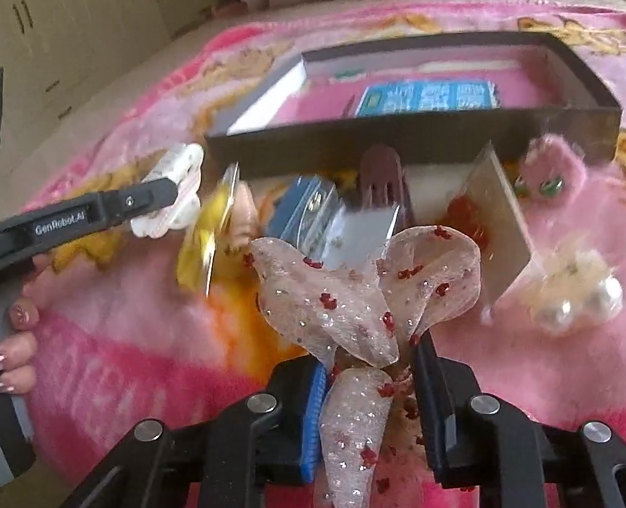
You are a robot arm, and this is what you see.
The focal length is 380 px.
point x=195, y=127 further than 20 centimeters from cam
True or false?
True.
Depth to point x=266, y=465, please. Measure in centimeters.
6.6 centimeters.
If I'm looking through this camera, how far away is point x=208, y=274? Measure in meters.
0.206 meters.
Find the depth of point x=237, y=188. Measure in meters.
0.234 meters.
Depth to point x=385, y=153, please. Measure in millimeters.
207 millimeters.
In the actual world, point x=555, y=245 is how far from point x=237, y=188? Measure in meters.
0.188 meters.
